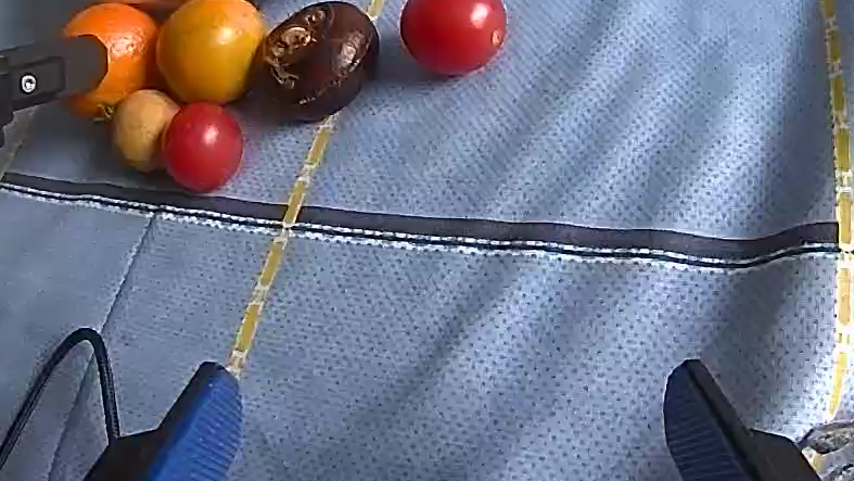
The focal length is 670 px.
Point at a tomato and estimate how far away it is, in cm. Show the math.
Pixel: (454, 21)
Opposite edges: (400, 25), (506, 25)
Span in the image = 506 − 400 = 106 px
Physical span ≈ 3.2 cm
Depth = focal length × physical span ÷ span in the image = 670 × 3.2 ÷ 106 = 20.2 cm
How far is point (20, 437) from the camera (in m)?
0.179
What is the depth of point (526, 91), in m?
0.201
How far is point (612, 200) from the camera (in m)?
0.176
